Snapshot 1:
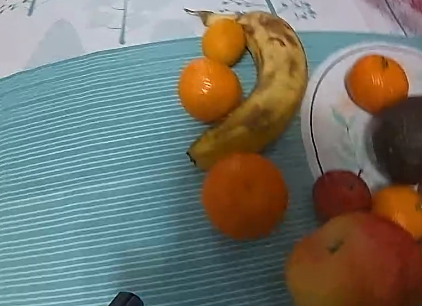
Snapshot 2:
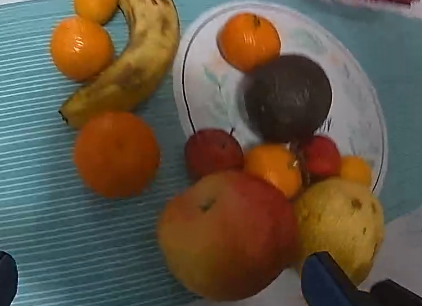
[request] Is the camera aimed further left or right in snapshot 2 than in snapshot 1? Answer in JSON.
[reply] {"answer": "right"}
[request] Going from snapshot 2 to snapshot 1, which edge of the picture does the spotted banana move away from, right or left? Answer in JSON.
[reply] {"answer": "left"}
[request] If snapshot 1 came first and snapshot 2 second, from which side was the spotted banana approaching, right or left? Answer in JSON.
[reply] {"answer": "right"}
